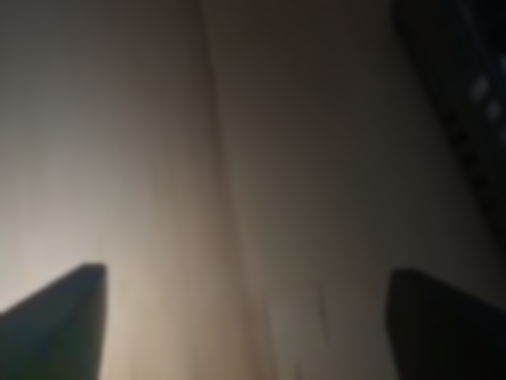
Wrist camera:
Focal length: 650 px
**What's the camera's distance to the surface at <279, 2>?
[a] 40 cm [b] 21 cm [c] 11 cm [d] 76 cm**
[b]

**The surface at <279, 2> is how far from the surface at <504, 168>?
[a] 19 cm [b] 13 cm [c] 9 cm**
[c]

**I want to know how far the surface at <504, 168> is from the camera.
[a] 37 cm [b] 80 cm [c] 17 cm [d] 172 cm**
[c]

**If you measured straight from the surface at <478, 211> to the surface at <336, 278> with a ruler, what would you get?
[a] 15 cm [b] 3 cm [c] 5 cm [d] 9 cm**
[c]

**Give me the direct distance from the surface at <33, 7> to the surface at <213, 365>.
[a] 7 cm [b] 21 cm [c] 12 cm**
[c]

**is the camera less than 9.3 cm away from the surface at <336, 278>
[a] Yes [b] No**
[b]

